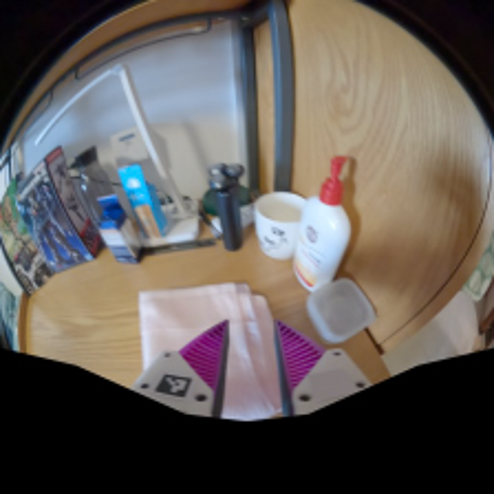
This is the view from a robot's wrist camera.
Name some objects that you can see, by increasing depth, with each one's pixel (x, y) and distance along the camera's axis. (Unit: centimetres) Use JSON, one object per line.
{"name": "white pump bottle", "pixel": [325, 228], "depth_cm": 20.7}
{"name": "clear plastic container", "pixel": [338, 312], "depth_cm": 22.8}
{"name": "light pink cloth", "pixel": [168, 318], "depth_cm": 22.8}
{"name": "blue box", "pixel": [117, 232], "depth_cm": 29.7}
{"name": "blue box", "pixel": [144, 199], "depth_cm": 31.5}
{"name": "white mug", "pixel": [276, 215], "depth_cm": 33.5}
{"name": "white desk lamp", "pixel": [186, 228], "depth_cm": 39.7}

